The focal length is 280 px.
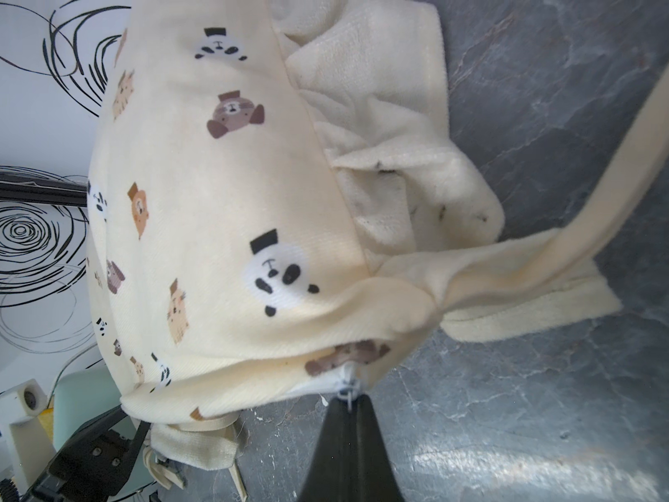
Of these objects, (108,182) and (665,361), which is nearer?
(665,361)

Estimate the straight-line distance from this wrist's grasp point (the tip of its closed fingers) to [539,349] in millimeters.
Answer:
91

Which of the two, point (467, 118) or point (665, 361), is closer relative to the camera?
point (665, 361)

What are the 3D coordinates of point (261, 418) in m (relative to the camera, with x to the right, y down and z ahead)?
(-0.078, 0.170, 0.310)

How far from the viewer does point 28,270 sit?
718 millimetres

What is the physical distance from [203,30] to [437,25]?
0.14m

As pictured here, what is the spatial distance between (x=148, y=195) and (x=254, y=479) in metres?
0.31

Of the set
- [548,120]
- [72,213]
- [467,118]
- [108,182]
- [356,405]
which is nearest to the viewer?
[356,405]

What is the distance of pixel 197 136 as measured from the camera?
141 mm

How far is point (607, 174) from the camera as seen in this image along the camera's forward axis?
0.10 metres

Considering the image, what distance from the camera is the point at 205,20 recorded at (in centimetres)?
18.1

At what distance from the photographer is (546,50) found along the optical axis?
0.398ft

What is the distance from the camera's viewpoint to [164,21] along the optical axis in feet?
0.63

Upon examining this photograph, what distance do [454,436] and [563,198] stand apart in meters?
0.13

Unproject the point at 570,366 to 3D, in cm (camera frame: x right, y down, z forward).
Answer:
(10.0, 4.5, 11.3)

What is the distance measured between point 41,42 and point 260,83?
594 millimetres

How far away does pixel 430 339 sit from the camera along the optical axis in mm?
162

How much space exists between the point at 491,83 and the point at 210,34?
0.537ft

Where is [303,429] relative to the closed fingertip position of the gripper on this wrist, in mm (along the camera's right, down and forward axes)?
(-34, 100, 160)

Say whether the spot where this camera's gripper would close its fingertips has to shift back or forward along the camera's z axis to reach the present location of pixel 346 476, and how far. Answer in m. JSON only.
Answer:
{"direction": "back", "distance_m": 0.032}

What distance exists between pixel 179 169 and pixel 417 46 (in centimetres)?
14.1

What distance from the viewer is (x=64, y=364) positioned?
2.289 ft

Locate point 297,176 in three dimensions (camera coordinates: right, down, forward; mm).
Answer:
(-15, -29, 117)

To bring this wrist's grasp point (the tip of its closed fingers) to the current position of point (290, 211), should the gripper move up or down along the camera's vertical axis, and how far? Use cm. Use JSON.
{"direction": "up", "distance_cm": 6.5}

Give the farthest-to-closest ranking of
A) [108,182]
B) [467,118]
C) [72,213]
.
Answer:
[72,213], [108,182], [467,118]

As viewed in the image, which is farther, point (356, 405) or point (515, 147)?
point (515, 147)

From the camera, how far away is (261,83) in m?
0.15
